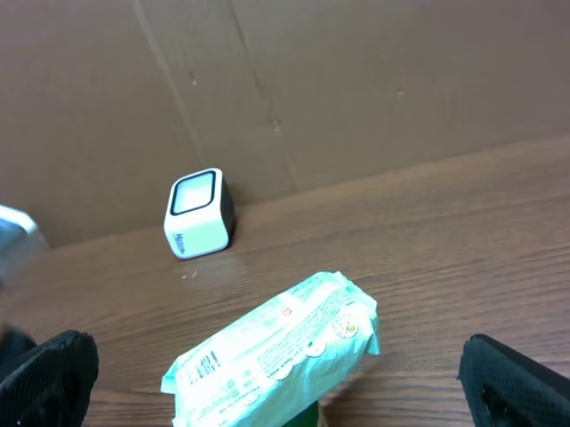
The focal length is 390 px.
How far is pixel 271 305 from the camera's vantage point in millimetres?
235

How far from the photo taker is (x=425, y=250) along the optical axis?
40.4 cm

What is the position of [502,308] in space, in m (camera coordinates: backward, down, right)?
(-0.310, 0.077, 0.175)

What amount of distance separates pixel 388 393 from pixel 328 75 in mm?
429

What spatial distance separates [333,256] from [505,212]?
192mm

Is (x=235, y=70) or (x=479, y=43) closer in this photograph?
(x=479, y=43)

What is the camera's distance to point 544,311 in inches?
11.61

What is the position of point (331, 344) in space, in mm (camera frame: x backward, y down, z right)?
(-206, 70, 25)

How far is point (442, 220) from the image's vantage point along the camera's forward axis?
1.457 ft

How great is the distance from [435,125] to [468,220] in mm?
190

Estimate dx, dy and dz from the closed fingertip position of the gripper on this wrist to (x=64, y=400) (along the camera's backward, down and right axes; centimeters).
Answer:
(1.2, 0.7, -4.7)

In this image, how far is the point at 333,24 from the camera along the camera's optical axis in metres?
0.52

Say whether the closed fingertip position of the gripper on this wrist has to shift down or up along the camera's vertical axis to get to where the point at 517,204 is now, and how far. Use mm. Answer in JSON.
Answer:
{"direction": "up", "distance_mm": 44}

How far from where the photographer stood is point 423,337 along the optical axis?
31.1 cm

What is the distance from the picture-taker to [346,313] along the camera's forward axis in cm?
22.1

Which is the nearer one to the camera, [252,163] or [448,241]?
[448,241]

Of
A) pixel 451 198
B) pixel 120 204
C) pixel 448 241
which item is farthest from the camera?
pixel 120 204

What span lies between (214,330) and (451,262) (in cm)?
25.0

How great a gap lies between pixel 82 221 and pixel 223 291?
478 mm

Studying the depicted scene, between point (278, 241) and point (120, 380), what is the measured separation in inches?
9.75

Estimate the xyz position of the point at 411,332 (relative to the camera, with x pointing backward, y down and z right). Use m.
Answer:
(-0.319, 0.098, 0.104)

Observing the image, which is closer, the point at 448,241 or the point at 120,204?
the point at 448,241

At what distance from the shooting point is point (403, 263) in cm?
39.9

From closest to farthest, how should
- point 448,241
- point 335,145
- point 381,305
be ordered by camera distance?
point 381,305
point 448,241
point 335,145

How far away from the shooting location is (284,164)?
0.63 meters

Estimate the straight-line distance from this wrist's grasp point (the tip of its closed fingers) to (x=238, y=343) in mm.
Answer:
131

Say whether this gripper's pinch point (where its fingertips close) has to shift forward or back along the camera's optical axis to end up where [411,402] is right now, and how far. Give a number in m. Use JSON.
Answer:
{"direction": "forward", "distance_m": 0.171}
